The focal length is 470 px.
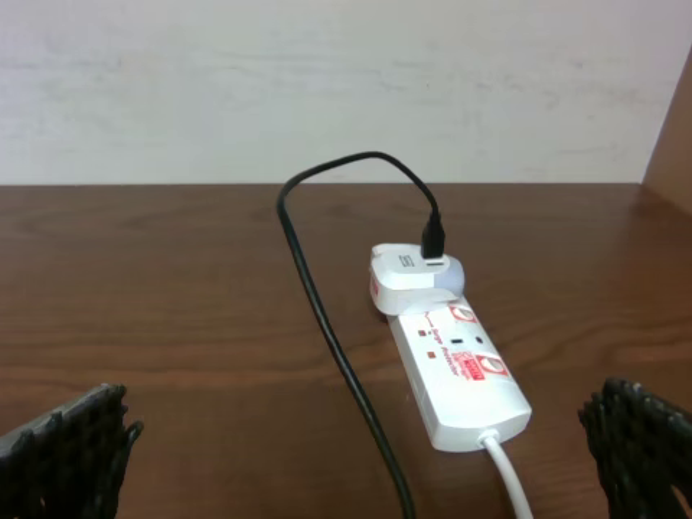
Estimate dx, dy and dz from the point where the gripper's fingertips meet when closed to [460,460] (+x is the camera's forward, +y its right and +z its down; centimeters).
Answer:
(17.5, 6.6, 8.2)

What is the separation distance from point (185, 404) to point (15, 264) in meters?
0.254

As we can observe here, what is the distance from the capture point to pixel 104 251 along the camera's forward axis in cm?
45.1

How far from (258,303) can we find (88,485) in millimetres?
311

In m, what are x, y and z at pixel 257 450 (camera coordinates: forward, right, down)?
(0.270, -0.051, 0.111)

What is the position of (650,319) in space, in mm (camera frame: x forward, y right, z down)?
(402, 265, 52)

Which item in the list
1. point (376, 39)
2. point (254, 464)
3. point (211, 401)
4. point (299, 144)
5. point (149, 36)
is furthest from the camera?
point (299, 144)

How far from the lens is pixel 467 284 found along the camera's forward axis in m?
0.437

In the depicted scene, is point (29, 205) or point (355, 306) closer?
point (355, 306)

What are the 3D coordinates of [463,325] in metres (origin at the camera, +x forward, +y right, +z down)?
(0.338, 0.085, 0.047)

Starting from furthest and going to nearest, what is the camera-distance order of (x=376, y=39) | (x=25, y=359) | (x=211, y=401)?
(x=376, y=39)
(x=25, y=359)
(x=211, y=401)

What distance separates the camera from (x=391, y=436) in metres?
0.283

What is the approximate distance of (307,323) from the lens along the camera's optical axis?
37.0 cm

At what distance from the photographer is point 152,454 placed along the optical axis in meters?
0.265

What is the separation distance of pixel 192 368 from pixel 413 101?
424mm

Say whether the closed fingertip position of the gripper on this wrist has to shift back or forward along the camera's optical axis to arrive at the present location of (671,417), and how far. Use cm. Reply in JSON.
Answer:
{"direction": "back", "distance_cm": 2.2}

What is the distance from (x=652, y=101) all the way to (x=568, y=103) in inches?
4.96

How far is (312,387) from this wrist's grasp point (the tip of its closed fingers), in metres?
0.226

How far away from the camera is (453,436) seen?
0.272 meters

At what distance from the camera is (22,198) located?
542 millimetres

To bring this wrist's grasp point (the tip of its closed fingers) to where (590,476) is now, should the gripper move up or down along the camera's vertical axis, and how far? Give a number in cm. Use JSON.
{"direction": "down", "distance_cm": 9.1}

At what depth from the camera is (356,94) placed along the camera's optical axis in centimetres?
57.0

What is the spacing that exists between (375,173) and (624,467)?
0.568 metres

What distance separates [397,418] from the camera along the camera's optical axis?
29.4 cm

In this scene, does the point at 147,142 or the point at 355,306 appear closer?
the point at 355,306

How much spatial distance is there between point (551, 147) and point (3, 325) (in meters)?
0.655
